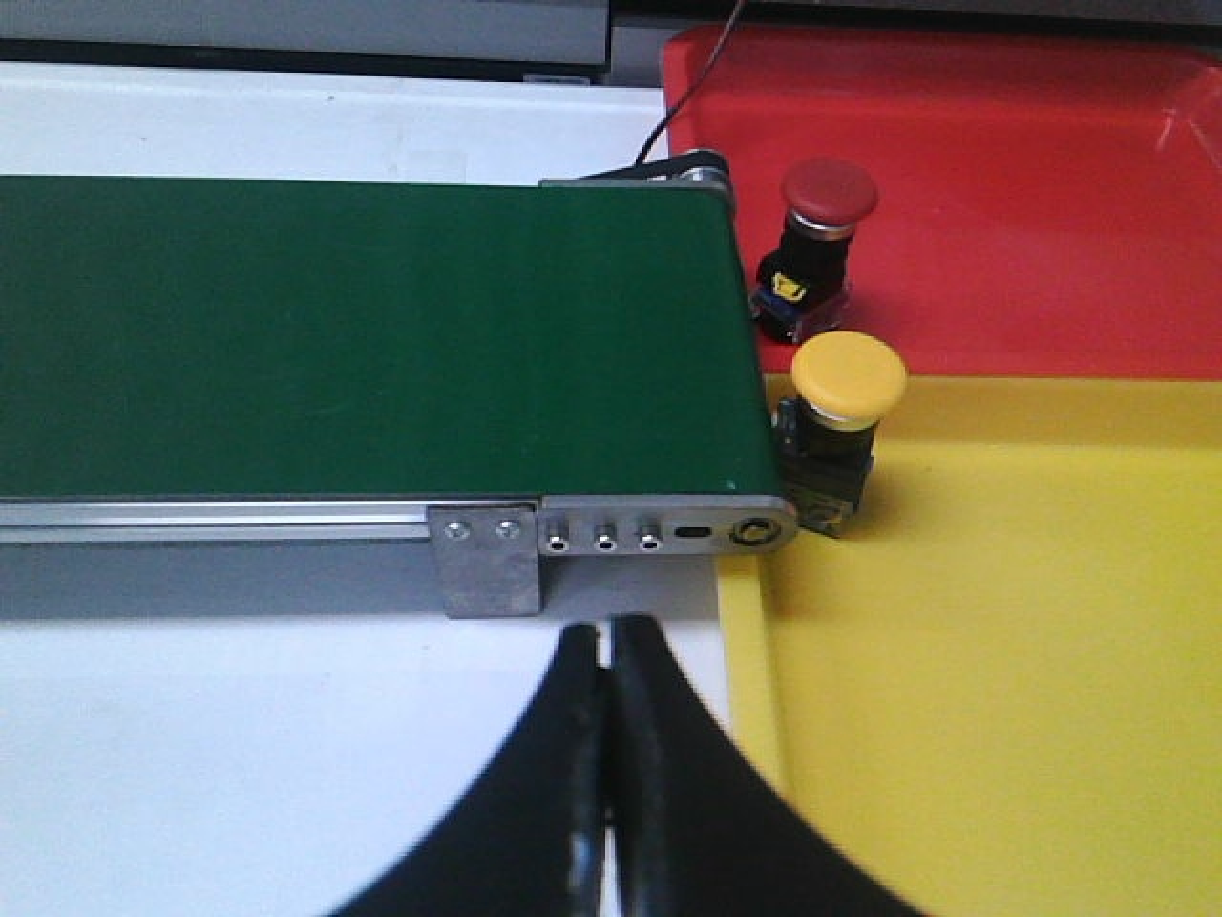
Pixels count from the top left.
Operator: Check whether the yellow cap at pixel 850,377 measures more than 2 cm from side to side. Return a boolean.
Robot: True
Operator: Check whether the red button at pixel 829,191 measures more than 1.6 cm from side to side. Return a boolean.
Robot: True
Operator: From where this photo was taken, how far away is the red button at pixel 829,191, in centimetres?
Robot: 36.9 cm
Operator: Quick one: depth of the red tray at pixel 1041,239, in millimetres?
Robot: 482 mm
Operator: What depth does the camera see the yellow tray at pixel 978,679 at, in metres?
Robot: 0.329 m
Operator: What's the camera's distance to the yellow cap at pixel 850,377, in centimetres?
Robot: 31.1 cm
